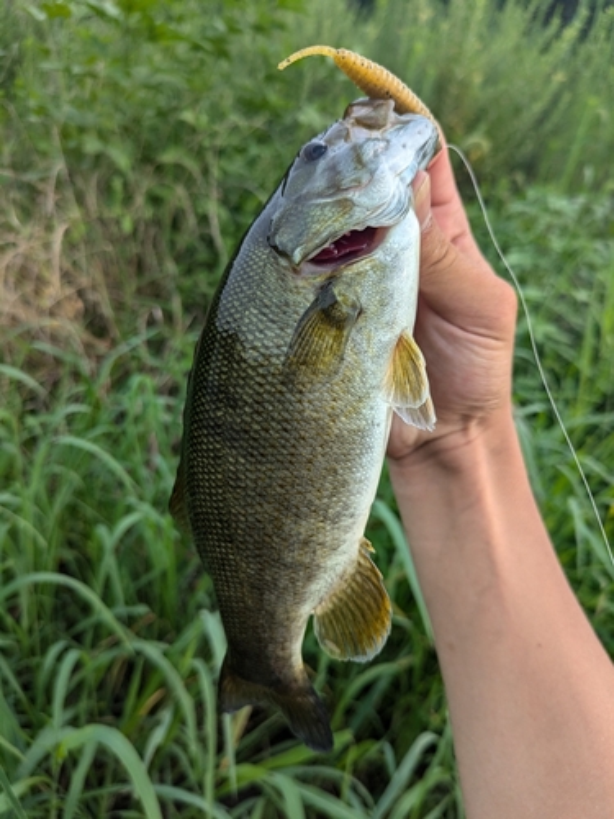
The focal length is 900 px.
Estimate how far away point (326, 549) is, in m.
0.43
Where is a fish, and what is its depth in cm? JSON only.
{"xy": [308, 408], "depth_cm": 40.3}
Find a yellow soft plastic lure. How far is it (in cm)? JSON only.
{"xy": [369, 79], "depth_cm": 41.2}
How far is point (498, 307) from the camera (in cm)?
51.3
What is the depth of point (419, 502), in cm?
55.5
